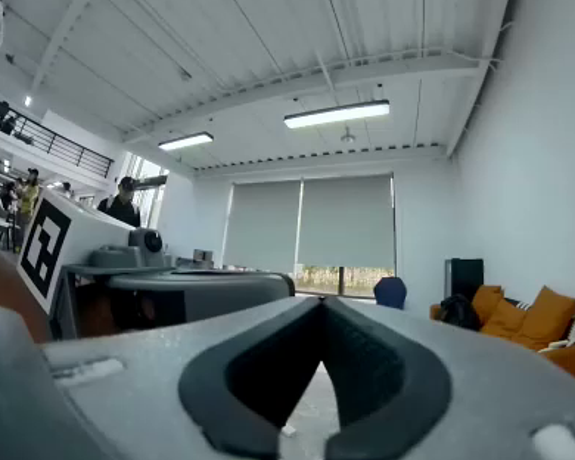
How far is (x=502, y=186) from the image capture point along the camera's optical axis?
5.214 feet

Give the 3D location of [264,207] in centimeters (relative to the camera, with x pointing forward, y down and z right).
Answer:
(461.4, -46.2, -47.8)

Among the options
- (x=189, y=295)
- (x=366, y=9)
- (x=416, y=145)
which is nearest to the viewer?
(x=189, y=295)

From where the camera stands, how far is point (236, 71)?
2127 mm

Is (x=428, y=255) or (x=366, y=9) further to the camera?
(x=428, y=255)

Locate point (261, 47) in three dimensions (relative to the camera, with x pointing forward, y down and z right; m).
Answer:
(1.770, -1.785, -0.326)

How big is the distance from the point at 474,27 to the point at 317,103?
199.2 cm

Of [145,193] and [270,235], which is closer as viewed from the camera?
[270,235]

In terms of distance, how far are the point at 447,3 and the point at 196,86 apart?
2888 millimetres

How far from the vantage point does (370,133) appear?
10.185ft

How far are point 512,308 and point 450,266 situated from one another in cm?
124.4

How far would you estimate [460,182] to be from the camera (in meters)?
2.878

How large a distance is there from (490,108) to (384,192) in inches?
89.48

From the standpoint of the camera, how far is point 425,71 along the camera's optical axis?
59.49 inches

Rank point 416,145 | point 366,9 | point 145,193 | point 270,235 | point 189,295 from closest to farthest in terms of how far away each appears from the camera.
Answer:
1. point 189,295
2. point 366,9
3. point 416,145
4. point 270,235
5. point 145,193

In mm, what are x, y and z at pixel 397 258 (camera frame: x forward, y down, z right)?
(3354, 517, 1748)

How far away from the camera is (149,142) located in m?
3.915

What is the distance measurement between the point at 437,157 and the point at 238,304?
4190mm

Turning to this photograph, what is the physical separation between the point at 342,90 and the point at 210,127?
88.16 inches

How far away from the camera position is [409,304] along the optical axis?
3175 millimetres

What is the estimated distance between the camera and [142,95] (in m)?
2.584

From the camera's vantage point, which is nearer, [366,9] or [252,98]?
[366,9]

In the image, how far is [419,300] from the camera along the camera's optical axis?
3.110 metres
